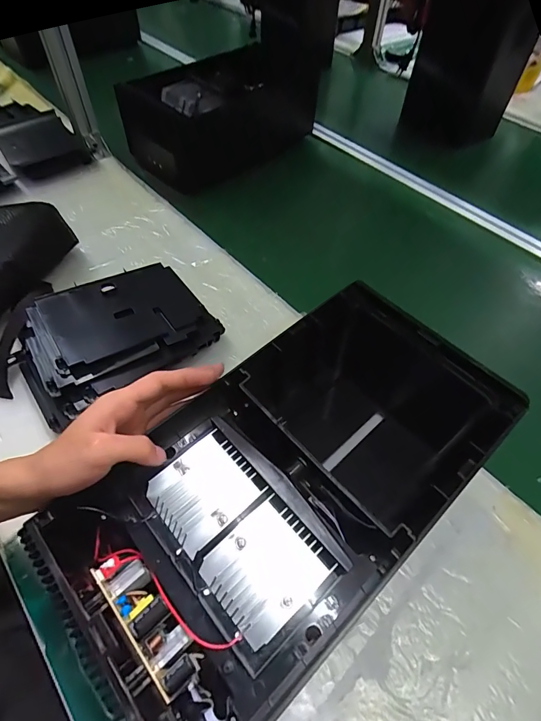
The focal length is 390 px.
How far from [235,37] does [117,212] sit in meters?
1.31

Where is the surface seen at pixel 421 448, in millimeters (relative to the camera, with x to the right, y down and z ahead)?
(163, 95, 419)

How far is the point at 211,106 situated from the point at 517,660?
844 millimetres

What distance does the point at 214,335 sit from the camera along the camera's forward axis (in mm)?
497

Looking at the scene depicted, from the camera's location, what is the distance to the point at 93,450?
0.26m

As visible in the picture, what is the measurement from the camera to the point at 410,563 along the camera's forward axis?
1.222 ft

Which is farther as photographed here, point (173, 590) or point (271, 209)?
point (271, 209)

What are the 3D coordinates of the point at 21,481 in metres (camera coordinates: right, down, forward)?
(-0.173, 0.084, 0.269)

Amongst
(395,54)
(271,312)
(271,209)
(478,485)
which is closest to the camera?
(478,485)

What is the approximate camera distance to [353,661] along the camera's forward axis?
1.088 feet

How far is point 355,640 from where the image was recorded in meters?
0.34

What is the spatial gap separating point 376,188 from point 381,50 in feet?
1.48

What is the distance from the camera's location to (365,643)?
1.112 feet

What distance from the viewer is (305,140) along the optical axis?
85.1 centimetres

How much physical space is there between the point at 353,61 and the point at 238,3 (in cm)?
62.1

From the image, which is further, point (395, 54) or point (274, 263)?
point (395, 54)

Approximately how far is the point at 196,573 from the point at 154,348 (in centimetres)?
25.3

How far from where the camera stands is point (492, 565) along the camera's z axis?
0.37 m

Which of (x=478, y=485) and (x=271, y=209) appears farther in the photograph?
(x=271, y=209)

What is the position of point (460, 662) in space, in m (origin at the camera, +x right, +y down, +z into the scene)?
(0.161, 0.257, 0.330)

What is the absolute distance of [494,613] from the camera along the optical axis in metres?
0.35

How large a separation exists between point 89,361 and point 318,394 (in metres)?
0.26

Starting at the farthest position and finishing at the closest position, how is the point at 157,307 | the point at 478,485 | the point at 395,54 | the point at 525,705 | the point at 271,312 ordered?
the point at 395,54, the point at 271,312, the point at 157,307, the point at 478,485, the point at 525,705
